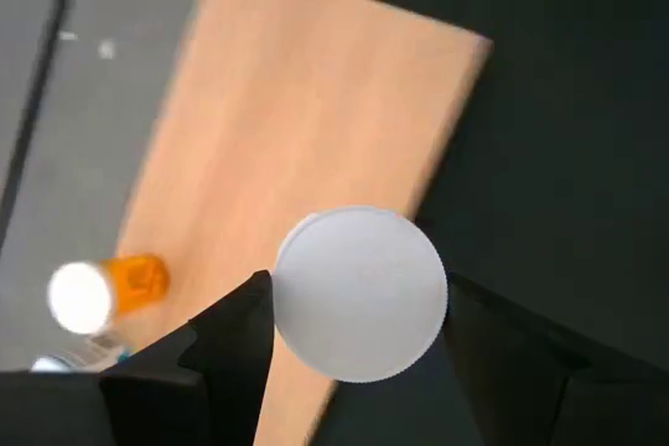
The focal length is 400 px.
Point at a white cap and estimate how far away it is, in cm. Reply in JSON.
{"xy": [81, 286], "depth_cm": 24.1}
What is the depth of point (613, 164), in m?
0.27
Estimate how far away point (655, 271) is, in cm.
26.5
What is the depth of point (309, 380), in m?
0.28
